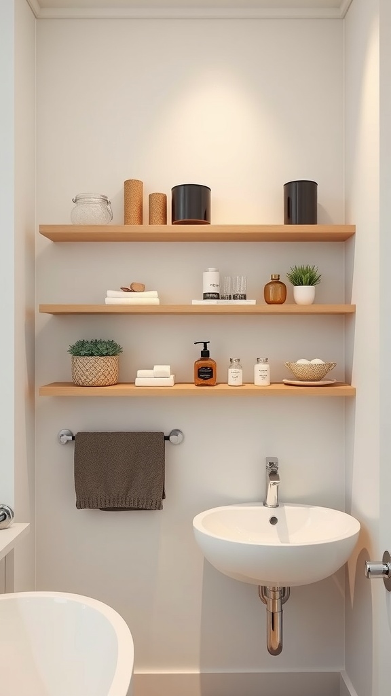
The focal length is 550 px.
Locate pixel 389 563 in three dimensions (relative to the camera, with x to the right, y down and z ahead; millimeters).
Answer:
(552, 614, 1565)

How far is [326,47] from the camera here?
2.21m

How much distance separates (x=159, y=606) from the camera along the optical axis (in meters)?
2.21

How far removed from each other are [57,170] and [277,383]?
1231 mm

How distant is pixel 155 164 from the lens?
221 cm

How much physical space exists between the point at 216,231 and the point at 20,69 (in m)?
0.92

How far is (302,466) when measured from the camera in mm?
2232

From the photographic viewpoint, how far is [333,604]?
222cm

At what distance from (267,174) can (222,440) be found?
1.09 meters

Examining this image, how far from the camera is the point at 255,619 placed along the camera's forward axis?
2215mm

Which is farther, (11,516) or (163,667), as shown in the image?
(163,667)

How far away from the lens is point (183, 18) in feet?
7.21

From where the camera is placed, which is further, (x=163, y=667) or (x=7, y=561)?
(x=163, y=667)

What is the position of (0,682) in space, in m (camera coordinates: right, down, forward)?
(-0.50, 0.86, 1.41)

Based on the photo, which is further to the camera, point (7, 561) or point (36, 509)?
point (36, 509)

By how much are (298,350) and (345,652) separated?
4.00 ft

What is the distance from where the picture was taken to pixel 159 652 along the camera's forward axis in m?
2.21

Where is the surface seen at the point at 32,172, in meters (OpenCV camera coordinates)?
(-0.64, -0.69, 2.17)

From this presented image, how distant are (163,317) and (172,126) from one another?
770 mm

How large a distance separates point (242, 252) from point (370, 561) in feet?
4.03

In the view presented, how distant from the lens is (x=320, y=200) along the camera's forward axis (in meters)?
2.23
